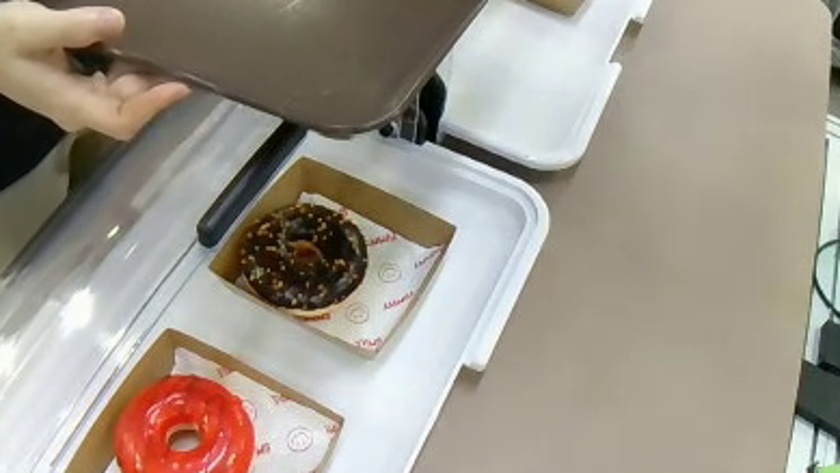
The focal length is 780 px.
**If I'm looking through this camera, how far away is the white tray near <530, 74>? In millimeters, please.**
764

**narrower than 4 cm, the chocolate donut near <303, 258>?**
no

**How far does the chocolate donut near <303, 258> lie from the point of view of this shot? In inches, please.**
22.0

